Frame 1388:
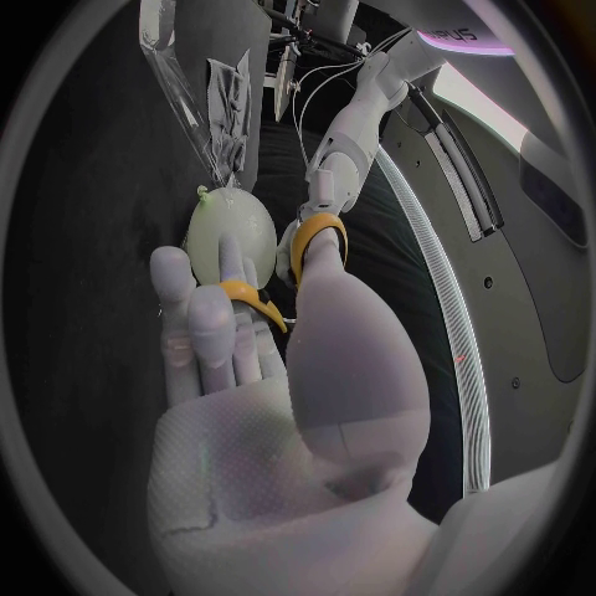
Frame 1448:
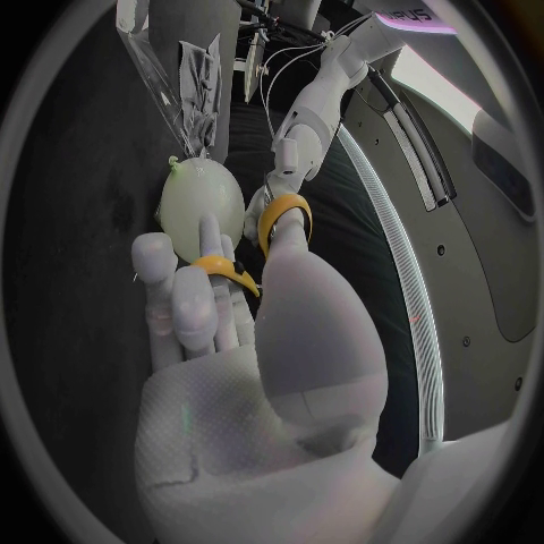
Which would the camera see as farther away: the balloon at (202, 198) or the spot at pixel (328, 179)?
I'd go with the spot at pixel (328, 179).

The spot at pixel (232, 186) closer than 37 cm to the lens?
Yes

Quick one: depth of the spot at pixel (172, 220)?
Around 19.2 cm.

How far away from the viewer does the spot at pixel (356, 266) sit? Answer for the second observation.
109.5 cm.

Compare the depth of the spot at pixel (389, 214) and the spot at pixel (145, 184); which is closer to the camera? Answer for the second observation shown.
The spot at pixel (145, 184) is in front.

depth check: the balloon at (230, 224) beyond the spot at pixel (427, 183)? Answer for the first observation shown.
No

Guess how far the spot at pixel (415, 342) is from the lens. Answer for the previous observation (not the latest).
Looks like 99.0 cm.

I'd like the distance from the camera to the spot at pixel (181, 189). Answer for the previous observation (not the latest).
About 20.7 cm.

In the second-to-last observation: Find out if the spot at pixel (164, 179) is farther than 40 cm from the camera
No

